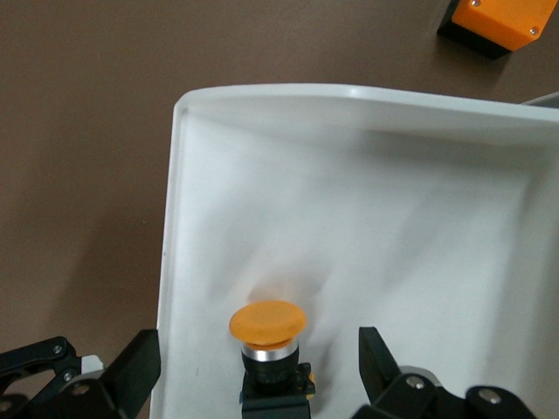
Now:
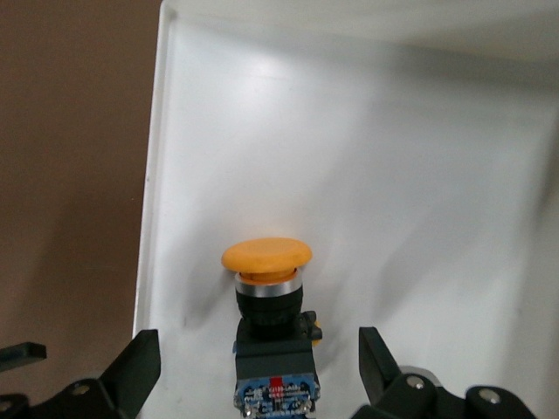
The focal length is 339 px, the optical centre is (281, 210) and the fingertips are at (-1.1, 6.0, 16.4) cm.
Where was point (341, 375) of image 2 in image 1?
[334, 413]
